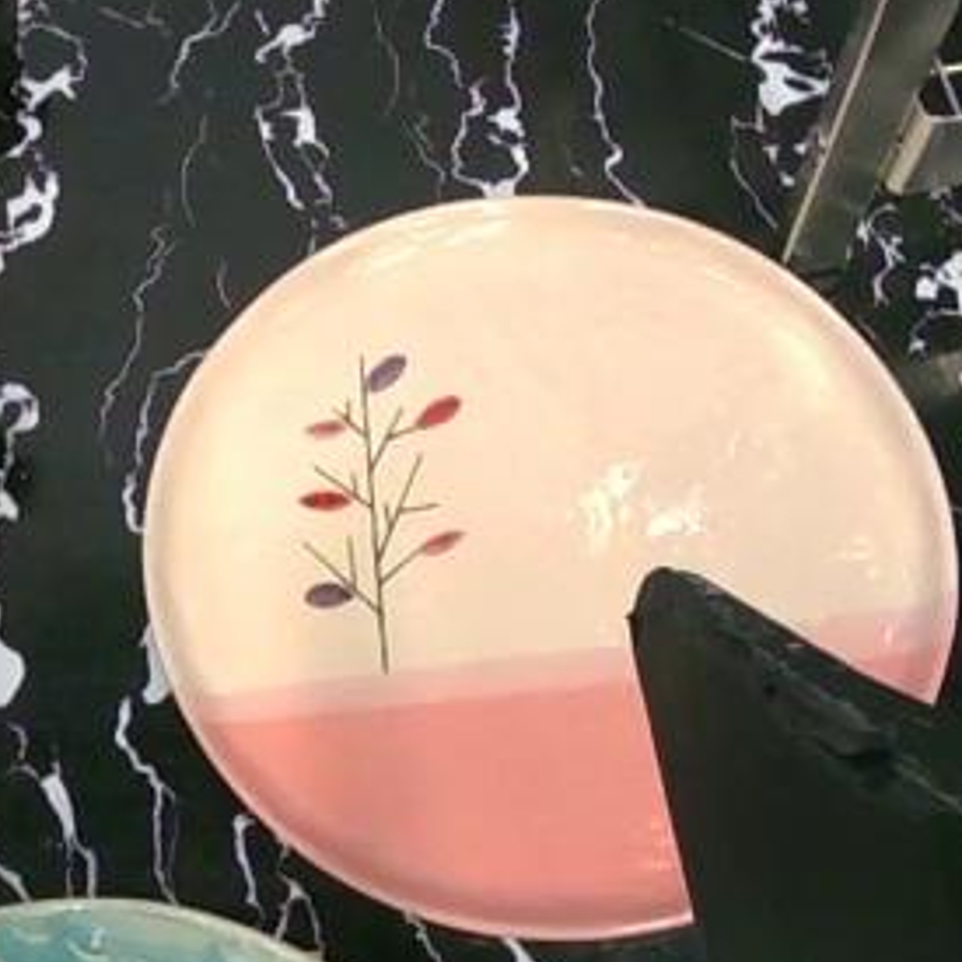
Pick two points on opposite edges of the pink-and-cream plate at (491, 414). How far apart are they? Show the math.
Real size: about 20.8 cm
Opposite edges: (254, 806), (817, 297)
Size in pixels = sqrt((817 - 254)^2 + (806 - 297)^2) = 759 px
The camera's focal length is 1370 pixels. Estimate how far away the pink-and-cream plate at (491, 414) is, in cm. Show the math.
Depth = focal length * real size / size in pixels = 1370 * 20.8 / 759 = 37.5 cm
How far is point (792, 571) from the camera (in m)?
0.355
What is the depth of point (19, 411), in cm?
40.4
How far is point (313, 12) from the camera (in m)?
0.465
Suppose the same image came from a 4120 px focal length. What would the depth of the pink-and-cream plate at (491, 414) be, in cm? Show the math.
Depth = focal length * real size / size in pixels = 4120 * 20.8 / 759 = 112.9 cm
